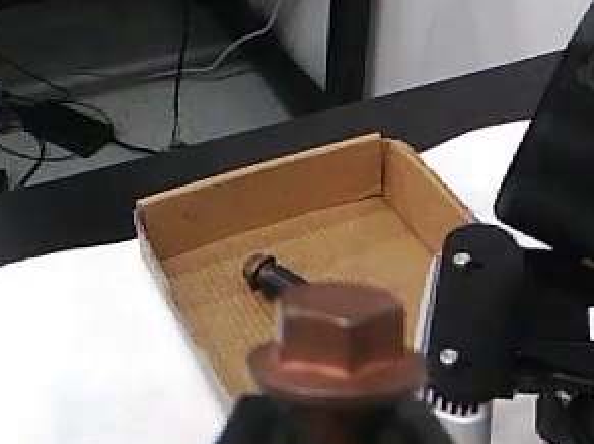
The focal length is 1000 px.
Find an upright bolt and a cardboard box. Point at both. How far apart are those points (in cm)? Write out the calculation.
Upright bolt: at (331, 347), depth ≈ 10.3 cm
Cardboard box: at (195, 215), depth ≈ 54.9 cm
Offset in the image plane ≈ 6.6 cm
Depth offset = 54.9 - 10.3 = 44.6 cm
Distance = √(offset in the image plane² + depth offset²) = √(6.6² + 44.6²) = 45.1 cm
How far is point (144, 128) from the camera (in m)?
1.802
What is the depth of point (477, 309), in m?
0.292
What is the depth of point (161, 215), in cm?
53.9
